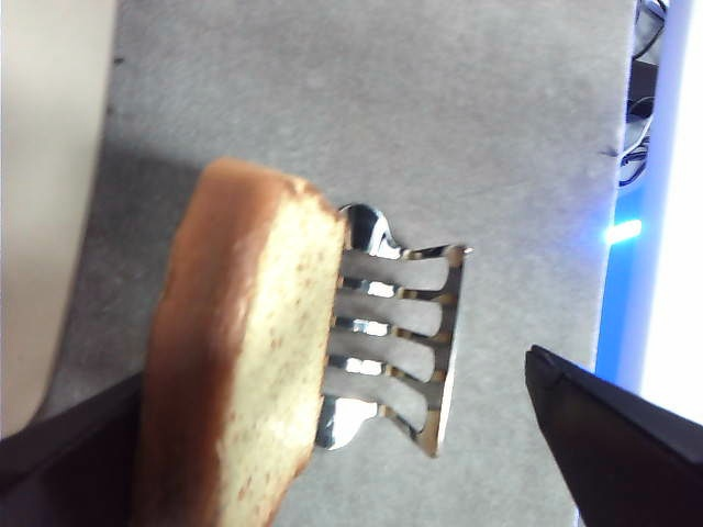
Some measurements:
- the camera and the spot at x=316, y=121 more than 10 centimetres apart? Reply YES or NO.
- YES.
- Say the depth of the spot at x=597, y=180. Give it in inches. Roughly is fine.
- Looks like 10 inches.
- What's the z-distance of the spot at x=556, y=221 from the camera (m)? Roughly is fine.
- Roughly 0.25 metres.
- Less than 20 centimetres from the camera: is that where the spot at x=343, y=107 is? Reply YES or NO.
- NO.
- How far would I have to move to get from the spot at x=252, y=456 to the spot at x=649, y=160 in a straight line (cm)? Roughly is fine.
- I get 26 centimetres.
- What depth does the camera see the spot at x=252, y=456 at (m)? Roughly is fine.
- About 0.10 metres from the camera.
